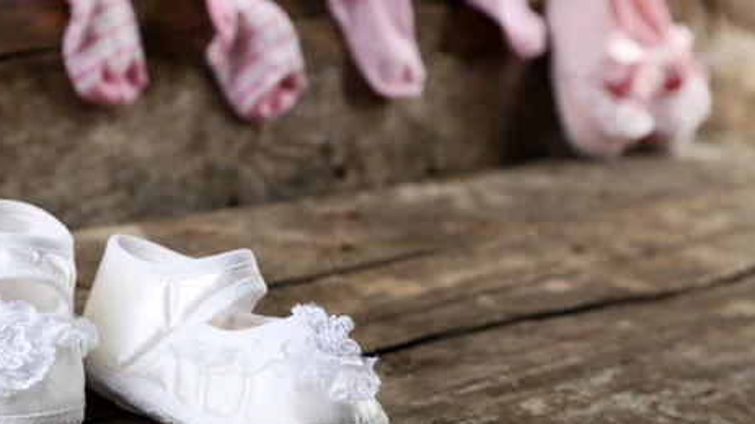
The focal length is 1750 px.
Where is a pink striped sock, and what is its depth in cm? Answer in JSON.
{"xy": [240, 10], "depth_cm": 84.4}
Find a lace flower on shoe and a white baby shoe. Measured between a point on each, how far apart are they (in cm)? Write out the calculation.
Lace flower on shoe: pixel (295, 356), depth ≈ 53.9 cm
White baby shoe: pixel (229, 357), depth ≈ 54.7 cm
Gap across the image ≈ 2.1 cm
Depth gap = 54.7 - 53.9 = 0.8 cm
Straight-line distance = √(gap across the image² + depth gap²) = √(2.1² + 0.8²) = 2.2 cm
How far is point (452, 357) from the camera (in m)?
0.654
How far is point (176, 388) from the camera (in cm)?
55.7
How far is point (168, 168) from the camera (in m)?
0.857
